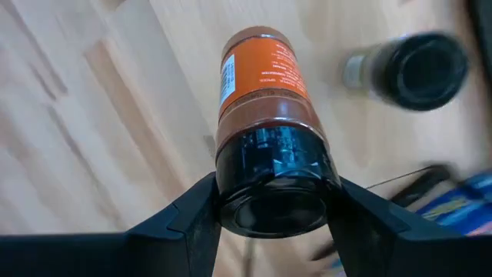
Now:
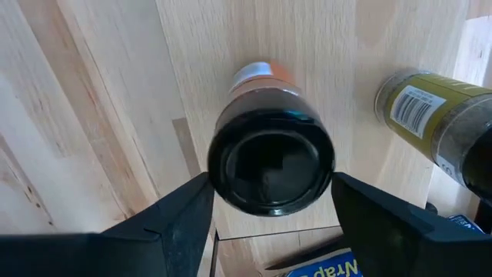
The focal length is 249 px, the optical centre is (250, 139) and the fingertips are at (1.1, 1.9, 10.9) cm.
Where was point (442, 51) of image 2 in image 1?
[375, 32]
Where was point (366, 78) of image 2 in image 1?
[325, 65]
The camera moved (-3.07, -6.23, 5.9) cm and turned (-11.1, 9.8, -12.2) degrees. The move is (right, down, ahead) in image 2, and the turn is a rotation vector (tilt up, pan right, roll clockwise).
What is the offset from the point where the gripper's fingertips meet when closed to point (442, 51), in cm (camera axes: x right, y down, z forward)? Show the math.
Match in image 1: (375, 32)
Lens distortion: small
With the camera's turn undone = (375, 32) rotated by (11.1, -9.8, 12.2) degrees = (359, 7)
Parallax in x = 359 - 442 = -83 px
Pixels from centre = 359 - 250 = 109 px
Depth = (focal length * move right - pixels from centre * move ahead) / parallax = (249 * (-3.07) - 109 * 5.9) / (-83) = (-764.43 - 643.1) / (-83) = -1407.53 / (-83) = 17.0 cm
Right of the camera = (x - centre x) * depth / focal length = (442 - 250) * 17.0 / 249 = 13.1 cm
Down from the camera = (y - centre y) * depth / focal length = (51 - 139) * 17.0 / 249 = -6.0 cm
From the fingertips = (right, down, depth) - fingertips = (13.1, -6.0, 17.0) - (1.1, 1.9, 10.9) = (12.0, -7.9, 6.1) cm
Between the fingers? no
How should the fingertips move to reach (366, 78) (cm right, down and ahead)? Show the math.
Match in image 1: (325, 65)
Lens distortion: small
With the camera's turn undone = (325, 65) rotated by (11.1, -9.8, 12.2) degrees = (304, 28)
Parallax in x = 304 - 366 = -62 px
Pixels from centre = 304 - 250 = 54 px
Depth = (focal length * move right - pixels from centre * move ahead) / parallax = (249 * (-3.07) - 54 * 5.9) / (-62) = (-764.43 - 318.6) / (-62) = -1083.03 / (-62) = 17.5 cm
Right of the camera = (x - centre x) * depth / focal length = (366 - 250) * 17.5 / 249 = 8.2 cm
Down from the camera = (y - centre y) * depth / focal length = (78 - 139) * 17.5 / 249 = -4.3 cm
From the fingertips = (right, down, depth) - fingertips = (8.2, -4.3, 17.5) - (1.1, 1.9, 10.9) = (7.1, -6.2, 6.6) cm
Between the fingers? no
